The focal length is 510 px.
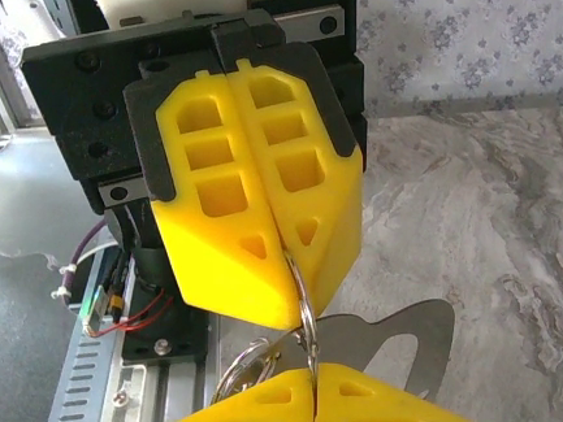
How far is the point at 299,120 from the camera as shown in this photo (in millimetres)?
126

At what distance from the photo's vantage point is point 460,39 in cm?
69.2

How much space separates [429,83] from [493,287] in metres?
0.37

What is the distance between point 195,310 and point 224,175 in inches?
14.26

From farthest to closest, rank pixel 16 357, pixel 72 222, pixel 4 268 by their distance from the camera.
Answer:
pixel 72 222 > pixel 4 268 > pixel 16 357

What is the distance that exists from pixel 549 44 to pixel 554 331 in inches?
18.37

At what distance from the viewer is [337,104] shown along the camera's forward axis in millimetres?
128

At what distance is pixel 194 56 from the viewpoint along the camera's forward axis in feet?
0.48

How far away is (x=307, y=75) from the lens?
0.435ft

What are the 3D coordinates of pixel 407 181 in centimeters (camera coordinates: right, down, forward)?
(14.9, -3.5, 59.4)

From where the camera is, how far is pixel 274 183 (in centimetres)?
11.5

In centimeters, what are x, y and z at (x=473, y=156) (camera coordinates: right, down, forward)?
(24.2, -6.9, 62.6)

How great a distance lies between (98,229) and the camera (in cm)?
53.7

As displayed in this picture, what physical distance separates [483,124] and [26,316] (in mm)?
588

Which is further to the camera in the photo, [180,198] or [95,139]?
[95,139]

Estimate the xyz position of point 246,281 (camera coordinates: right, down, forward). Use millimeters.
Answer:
(-7, 15, 107)

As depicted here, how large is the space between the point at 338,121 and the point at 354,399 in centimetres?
6.9

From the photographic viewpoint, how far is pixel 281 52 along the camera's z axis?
0.451 feet

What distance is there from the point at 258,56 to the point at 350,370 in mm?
86

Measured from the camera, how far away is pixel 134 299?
0.47 meters

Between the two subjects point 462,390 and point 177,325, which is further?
point 177,325

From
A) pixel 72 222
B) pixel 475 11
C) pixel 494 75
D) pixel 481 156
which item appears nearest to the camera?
pixel 72 222

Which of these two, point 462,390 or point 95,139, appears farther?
point 462,390
